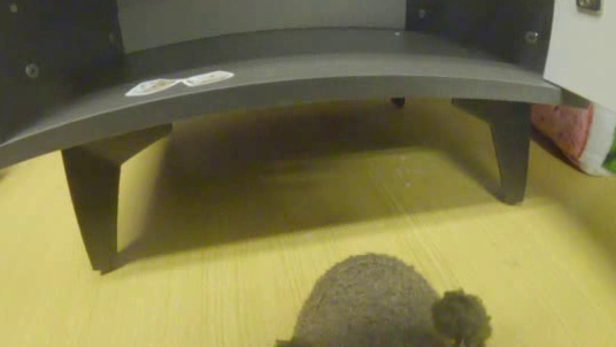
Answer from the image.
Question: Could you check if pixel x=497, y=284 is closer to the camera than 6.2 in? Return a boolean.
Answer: false

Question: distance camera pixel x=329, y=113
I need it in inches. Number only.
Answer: 16.8

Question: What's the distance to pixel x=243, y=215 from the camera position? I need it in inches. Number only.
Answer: 10.7

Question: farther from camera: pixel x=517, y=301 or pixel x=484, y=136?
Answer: pixel x=484, y=136

